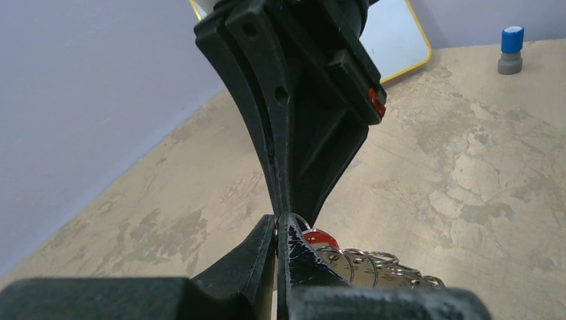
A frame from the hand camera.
What depth would a depth sensor at the camera report for the spot at column 482, row 87, in centimetres?
Answer: ~48.5 cm
What's the depth of the spot at column 238, row 249 in this frame, in centimetres?
Answer: ~9.9 cm
Between the spot at column 557, row 153 and the spot at column 76, row 104, which is at greater depth?
Answer: the spot at column 76, row 104
